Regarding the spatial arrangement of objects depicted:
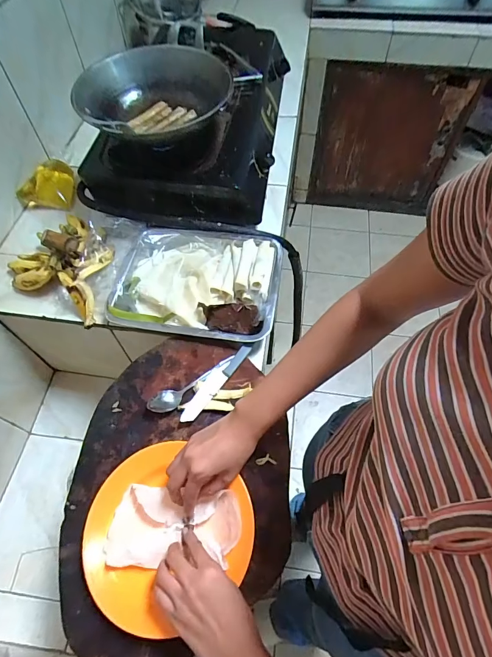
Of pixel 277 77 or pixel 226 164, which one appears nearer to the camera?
pixel 226 164

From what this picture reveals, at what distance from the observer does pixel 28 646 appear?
0.660m

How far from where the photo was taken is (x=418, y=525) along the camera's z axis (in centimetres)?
20.7

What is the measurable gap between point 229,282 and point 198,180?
0.211 m

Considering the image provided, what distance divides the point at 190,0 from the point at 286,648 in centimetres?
185.9

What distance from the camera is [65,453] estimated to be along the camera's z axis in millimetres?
868

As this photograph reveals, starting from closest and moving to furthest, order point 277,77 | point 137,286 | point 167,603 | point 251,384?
point 167,603 → point 251,384 → point 137,286 → point 277,77

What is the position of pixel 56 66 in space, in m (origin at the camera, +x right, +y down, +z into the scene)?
(-0.449, -0.623, 0.880)

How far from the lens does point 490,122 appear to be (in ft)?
5.320

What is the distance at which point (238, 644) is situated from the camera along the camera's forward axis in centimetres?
35.5

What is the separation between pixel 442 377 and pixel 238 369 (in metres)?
0.417

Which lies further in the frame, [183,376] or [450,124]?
[450,124]

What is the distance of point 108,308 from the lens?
2.142ft

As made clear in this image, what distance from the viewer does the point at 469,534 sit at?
17.6cm

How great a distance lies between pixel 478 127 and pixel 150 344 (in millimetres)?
1762

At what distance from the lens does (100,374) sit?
91.2 centimetres

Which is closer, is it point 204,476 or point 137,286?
point 204,476

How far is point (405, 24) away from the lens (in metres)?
1.297

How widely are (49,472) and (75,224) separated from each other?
0.559m

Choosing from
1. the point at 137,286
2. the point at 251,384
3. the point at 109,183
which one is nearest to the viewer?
the point at 251,384

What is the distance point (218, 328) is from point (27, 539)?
0.599 m

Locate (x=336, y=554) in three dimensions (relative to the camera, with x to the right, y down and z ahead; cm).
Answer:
(9.1, 22.7, 36.8)

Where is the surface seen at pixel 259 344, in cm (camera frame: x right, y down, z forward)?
(2.3, 2.8, 64.1)
